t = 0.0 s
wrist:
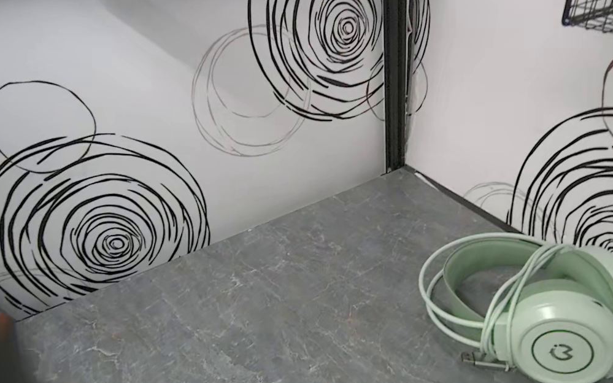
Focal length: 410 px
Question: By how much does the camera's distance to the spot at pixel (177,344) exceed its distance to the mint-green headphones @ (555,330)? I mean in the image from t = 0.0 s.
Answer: 15.4 centimeters

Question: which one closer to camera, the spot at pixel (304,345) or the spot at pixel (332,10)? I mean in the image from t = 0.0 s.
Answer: the spot at pixel (304,345)

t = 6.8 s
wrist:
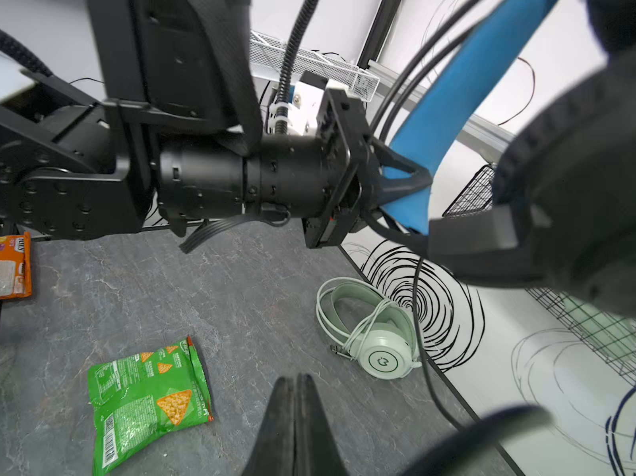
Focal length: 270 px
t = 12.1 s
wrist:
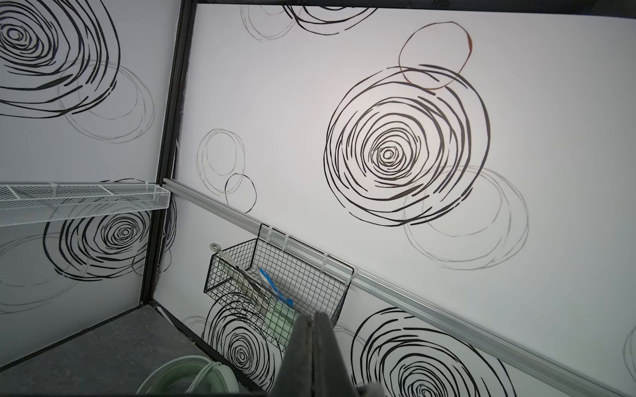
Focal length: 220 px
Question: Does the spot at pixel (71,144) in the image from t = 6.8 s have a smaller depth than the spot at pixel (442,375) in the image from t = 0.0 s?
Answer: yes

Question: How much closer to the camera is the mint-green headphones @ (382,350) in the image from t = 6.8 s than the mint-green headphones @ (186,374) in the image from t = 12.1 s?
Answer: 9.4 centimeters

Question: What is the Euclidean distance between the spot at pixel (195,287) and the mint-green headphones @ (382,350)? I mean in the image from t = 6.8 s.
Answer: 37.4 centimeters

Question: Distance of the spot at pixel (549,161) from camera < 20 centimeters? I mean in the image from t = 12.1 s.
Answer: no

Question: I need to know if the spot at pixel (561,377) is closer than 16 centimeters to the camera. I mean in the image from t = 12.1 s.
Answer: no

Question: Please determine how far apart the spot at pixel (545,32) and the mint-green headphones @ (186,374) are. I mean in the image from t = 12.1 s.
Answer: 101.7 centimeters

